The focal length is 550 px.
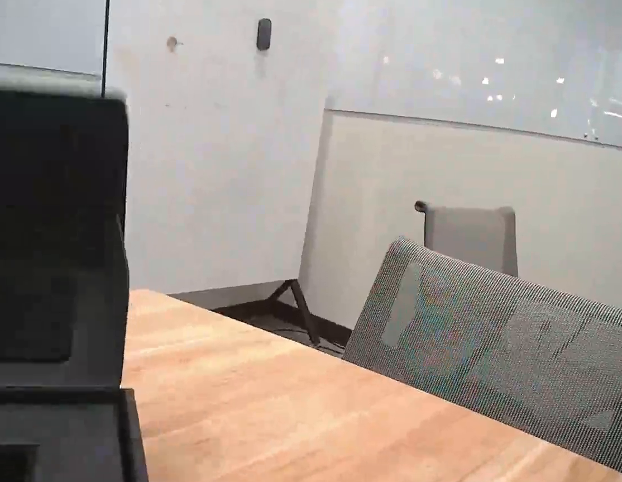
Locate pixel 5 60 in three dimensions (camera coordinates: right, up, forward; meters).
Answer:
(-1.085, 0.692, 1.885)

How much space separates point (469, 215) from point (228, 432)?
4.277 ft

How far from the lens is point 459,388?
0.818 m

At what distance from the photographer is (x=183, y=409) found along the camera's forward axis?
1.925ft

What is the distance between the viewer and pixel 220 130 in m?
2.364

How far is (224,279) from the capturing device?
257.4 centimetres

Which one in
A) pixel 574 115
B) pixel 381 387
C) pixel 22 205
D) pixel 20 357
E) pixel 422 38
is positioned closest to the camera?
pixel 20 357

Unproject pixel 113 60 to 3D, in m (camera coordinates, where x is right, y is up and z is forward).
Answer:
(-0.685, 0.661, 1.930)

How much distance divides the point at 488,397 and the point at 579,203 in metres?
1.727

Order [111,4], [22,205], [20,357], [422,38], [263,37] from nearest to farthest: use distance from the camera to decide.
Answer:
[20,357] < [22,205] < [111,4] < [263,37] < [422,38]

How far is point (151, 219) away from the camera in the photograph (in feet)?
7.167

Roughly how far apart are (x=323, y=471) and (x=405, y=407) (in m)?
0.217

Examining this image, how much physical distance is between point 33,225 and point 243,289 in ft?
7.679

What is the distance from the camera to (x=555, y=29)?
2314mm

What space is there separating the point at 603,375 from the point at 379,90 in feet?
7.570

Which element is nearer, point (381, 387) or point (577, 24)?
point (381, 387)

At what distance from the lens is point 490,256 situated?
1748mm

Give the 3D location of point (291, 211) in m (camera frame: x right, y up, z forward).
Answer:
(-0.087, 0.163, 2.817)

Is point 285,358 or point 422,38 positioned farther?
point 422,38

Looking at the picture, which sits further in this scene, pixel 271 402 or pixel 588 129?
pixel 588 129

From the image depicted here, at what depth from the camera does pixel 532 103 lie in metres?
2.386

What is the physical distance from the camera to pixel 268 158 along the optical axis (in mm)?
2608

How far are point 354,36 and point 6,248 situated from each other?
2695 mm
